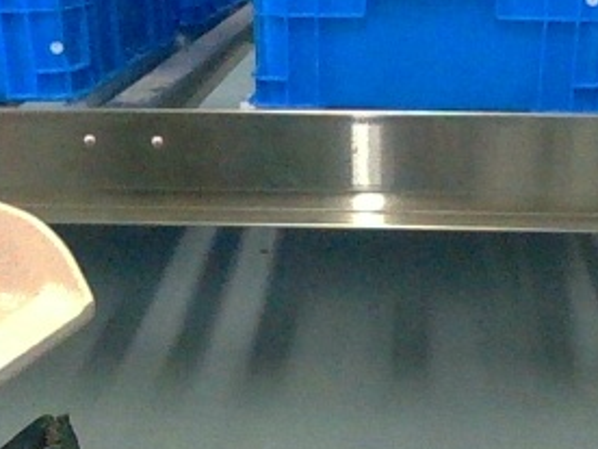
Q: Quick one: pixel (131,35) or the blue crate located at (430,5), which is farther out from the camera?
A: Pixel (131,35)
Q: Pixel (404,92) is how far from the camera? A rough figure will do.
A: 30 in
Q: Guess how far pixel (339,20) is from the lens. A rough figure will do.
A: 29 in
Q: What's the difference between how far pixel (508,337) is and how far pixel (5,59) is from the camera? A rough figure will do.
A: 9 in
Q: Depth to pixel (159,393), please. A rough figure will do.
A: 40 in
Q: From where this photo was taken, how far away is pixel (566,124)? A rough figure will do.
A: 27 in
